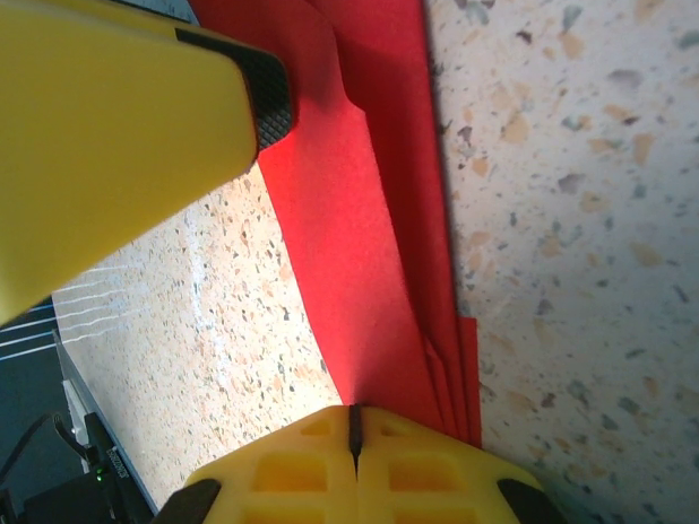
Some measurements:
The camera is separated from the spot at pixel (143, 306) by 21.8 centimetres.
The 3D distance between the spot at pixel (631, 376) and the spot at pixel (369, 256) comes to 4.4 centimetres.
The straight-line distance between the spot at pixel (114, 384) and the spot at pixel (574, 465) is 33.7 centimetres.
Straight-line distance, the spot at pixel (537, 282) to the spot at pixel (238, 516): 5.0 centimetres.
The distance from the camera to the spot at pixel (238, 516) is 5.6 centimetres.
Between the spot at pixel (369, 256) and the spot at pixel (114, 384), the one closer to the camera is the spot at pixel (369, 256).
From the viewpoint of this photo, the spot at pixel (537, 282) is 6.0 centimetres away.
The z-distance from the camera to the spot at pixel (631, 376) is 5.3 centimetres.
